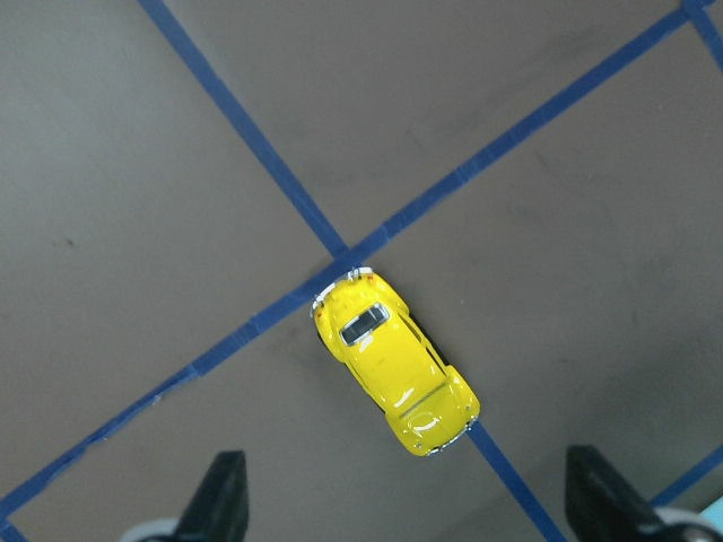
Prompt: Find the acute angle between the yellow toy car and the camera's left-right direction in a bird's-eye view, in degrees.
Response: 52

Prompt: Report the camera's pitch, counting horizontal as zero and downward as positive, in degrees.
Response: 81

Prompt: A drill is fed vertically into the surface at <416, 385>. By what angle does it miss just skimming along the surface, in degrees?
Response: 75

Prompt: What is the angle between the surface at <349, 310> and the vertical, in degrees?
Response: 51

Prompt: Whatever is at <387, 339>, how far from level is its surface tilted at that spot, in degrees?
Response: 13

